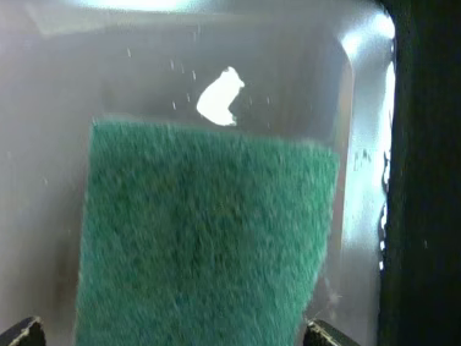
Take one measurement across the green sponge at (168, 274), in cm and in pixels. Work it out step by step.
Physical span ≈ 5.2 cm
Endpoints: (80, 266), (312, 287)
Apparent span = √((312 − 80)² + (287 − 266)²) = 233 px
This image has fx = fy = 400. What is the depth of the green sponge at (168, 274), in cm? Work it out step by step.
Depth = focal length × physical span ÷ apparent span = 400 × 5.2 ÷ 233 = 8.9 cm
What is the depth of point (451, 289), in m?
0.094
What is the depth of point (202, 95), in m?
0.113
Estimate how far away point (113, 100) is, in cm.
11.2
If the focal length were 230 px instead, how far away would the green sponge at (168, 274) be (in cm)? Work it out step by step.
Depth = focal length × physical span ÷ apparent span = 230 × 5.2 ÷ 233 = 5.1 cm
